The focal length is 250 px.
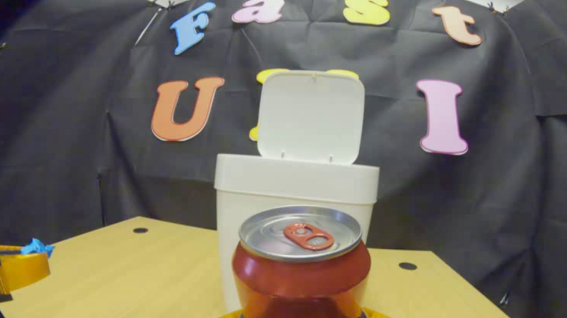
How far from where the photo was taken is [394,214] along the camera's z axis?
70.4cm

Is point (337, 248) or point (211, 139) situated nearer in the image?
point (337, 248)

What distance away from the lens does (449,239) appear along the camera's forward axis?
0.644 metres

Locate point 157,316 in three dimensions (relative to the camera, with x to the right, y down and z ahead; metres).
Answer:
(-0.228, 0.285, 0.292)

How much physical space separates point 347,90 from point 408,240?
0.594 metres

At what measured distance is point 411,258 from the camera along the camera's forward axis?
610 mm

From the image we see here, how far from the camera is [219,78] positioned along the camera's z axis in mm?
903

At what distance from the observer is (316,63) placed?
82.3 cm

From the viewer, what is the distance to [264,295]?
0.258ft

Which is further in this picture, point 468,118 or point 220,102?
point 220,102

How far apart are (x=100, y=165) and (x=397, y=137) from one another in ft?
3.978

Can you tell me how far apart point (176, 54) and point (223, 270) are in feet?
3.580

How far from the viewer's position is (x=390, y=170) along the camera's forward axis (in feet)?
2.328

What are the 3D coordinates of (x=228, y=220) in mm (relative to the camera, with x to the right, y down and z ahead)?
(-68, 81, 282)

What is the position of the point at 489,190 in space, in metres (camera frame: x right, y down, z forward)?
(0.695, 0.081, 0.609)

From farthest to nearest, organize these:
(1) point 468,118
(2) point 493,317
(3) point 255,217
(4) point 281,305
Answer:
1. (1) point 468,118
2. (2) point 493,317
3. (3) point 255,217
4. (4) point 281,305

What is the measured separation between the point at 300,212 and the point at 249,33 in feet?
3.413

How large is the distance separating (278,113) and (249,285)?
411mm

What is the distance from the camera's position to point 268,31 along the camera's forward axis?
89.6 cm

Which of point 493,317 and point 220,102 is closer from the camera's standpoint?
point 493,317

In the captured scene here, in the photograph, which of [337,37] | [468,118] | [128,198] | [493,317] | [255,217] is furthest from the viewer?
[128,198]

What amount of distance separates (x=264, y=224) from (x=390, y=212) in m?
0.712

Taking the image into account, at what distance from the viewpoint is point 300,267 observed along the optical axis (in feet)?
0.259
